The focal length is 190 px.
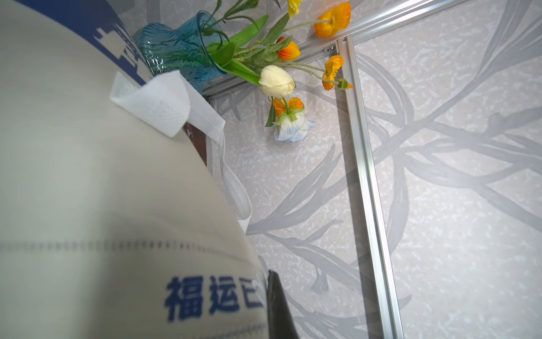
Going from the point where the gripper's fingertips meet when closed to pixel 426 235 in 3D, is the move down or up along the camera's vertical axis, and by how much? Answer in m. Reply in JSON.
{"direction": "down", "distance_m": 0.059}

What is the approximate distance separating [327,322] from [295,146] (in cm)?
36.0

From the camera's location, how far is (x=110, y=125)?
62mm

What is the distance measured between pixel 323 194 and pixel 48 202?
1.412 ft

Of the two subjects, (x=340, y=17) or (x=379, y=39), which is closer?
(x=340, y=17)

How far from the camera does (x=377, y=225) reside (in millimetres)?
349

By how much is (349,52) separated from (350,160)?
216 mm

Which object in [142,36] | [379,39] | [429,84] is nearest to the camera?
[142,36]

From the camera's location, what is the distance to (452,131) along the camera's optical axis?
34.8cm

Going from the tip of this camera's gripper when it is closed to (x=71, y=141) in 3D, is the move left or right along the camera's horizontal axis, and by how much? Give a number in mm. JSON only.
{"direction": "left", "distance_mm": 53}

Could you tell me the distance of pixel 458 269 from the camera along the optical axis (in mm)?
322

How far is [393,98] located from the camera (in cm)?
39.5

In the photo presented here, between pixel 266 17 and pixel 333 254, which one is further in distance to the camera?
pixel 333 254

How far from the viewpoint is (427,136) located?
14.29 inches

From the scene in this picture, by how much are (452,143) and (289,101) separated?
1.033ft

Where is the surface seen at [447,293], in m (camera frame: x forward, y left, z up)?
(0.324, -0.313, -0.194)

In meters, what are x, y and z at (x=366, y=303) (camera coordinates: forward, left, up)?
(0.370, -0.199, -0.241)

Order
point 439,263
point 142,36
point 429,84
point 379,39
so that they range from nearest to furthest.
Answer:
1. point 142,36
2. point 439,263
3. point 429,84
4. point 379,39

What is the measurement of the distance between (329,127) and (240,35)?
25.9 centimetres

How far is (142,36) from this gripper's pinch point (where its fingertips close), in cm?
34.7

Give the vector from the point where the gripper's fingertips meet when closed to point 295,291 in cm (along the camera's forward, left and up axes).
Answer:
(33.2, -6.9, -20.2)

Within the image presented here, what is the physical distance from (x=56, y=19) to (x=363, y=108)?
1.373ft

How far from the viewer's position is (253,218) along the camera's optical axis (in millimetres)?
492

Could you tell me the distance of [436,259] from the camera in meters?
0.336

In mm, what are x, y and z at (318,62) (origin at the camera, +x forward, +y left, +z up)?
(460, -131, 243)

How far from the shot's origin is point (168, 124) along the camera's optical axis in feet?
0.267
